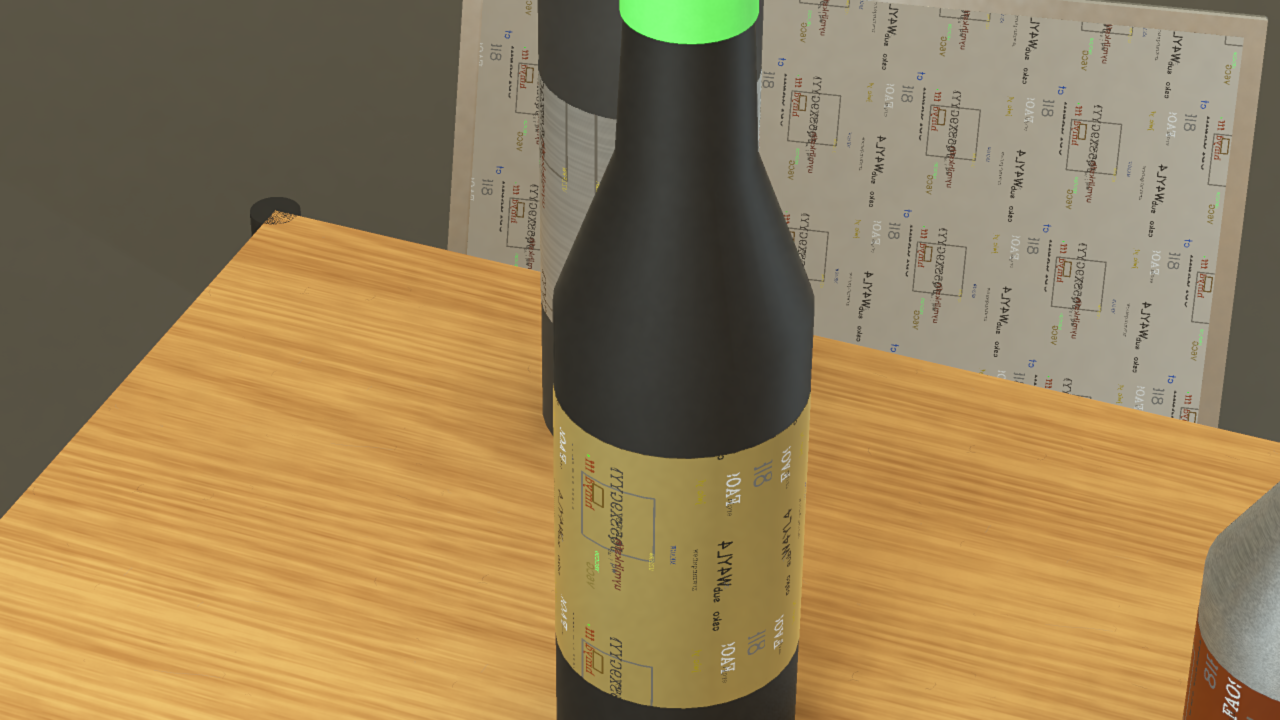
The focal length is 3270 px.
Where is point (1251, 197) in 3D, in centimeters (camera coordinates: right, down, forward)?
(30.6, -8.1, 163.3)

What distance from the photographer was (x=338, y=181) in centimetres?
163.8

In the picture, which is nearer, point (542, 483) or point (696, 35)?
point (696, 35)

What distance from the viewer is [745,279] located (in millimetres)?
720

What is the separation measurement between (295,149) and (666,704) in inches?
36.28

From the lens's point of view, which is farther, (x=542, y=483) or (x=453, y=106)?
(x=453, y=106)

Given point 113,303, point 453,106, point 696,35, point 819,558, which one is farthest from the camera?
point 453,106

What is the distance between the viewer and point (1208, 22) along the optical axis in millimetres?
1368

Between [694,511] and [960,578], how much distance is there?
15.8 centimetres

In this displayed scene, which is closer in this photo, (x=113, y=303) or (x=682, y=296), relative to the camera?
(x=682, y=296)

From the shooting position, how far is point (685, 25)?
68.7 centimetres

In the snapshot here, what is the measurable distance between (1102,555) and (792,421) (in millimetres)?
175

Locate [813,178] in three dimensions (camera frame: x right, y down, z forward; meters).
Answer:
(0.075, -0.078, 1.411)

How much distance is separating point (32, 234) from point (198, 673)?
784 millimetres

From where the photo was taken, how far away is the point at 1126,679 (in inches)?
33.45

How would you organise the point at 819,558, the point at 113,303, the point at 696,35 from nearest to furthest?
the point at 696,35
the point at 819,558
the point at 113,303

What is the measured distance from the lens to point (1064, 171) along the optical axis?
139.3cm

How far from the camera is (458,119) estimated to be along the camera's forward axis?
4.698ft

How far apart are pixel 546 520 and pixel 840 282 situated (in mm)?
537

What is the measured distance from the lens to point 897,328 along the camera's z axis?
4.661ft

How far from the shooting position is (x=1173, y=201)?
1.388 m

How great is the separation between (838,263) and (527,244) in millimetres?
138

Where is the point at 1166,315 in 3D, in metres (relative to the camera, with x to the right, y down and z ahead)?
(0.226, -0.019, 1.400)
